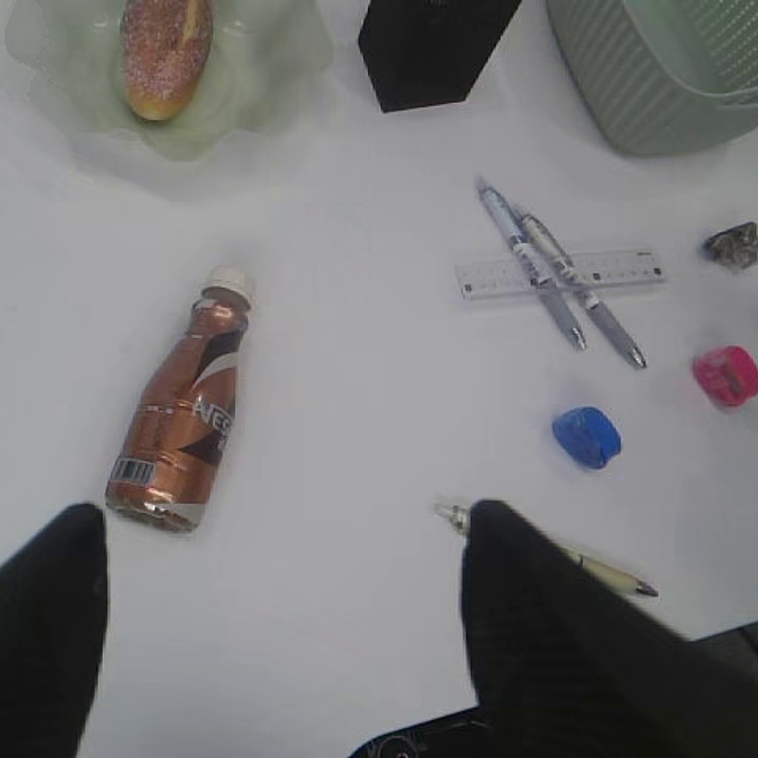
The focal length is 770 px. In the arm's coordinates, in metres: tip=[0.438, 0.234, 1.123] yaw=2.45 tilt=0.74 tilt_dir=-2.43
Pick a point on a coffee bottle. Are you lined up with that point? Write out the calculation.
Coffee bottle: pixel (187, 428)
Spot straight below the gripper: (182, 622)
Gap right in the picture ≈ -0.005 m
Gap up in the picture ≈ 0.101 m
Picture right, in the arm's axes = (cos(yaw), sin(yaw)) = (cos(2.45), sin(2.45)) = (-0.770, 0.638)
Picture up, in the arm's axes = (-sin(yaw), cos(yaw)) = (-0.638, -0.770)
Move = gap right * picture right + gap up * picture up = -0.005 * (-0.770, 0.638) + 0.101 * (-0.638, -0.770) = (-0.061, -0.081) m
Target = tip + move = (0.438, 0.234) + (-0.061, -0.081) = (0.377, 0.153) m
Distance to move = sqrt((-0.061)^2 + (-0.081)^2) = 0.101 m
Lined up (within 0.02 m)? 0.101 >= 0.02, so no
